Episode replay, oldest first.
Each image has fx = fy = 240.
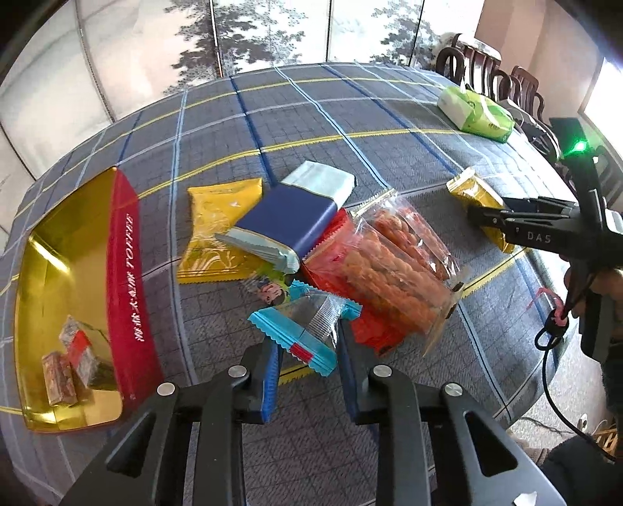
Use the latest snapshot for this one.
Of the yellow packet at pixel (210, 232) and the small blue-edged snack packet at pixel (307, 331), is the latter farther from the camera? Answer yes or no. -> no
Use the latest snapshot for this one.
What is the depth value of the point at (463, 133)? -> about 0.300 m
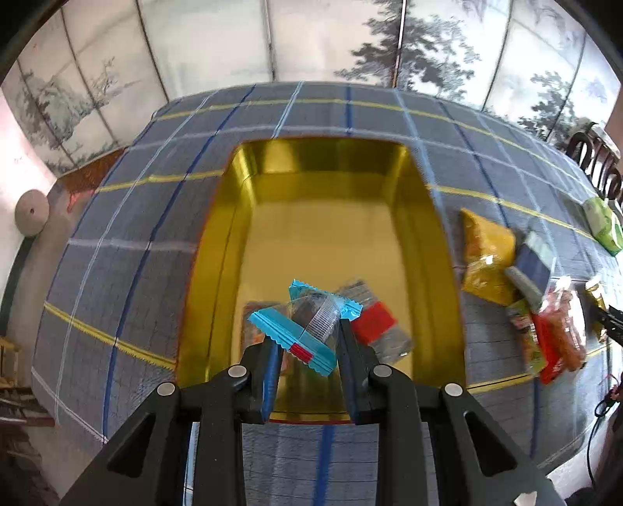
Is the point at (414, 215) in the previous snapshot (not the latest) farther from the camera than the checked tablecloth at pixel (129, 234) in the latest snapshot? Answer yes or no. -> no
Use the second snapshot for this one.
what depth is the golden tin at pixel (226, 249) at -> about 0.206 m
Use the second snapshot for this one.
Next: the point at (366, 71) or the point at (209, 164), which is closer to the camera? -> the point at (209, 164)
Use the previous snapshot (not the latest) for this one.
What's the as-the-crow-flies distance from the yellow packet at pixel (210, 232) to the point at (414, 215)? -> about 0.163 m
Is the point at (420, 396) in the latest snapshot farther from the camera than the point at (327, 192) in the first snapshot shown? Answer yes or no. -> no
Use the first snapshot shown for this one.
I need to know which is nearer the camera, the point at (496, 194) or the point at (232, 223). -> the point at (232, 223)
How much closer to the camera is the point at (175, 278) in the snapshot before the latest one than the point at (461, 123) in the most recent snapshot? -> 0.171 m
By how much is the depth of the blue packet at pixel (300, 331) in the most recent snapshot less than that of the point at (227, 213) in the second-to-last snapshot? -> 0.079 m
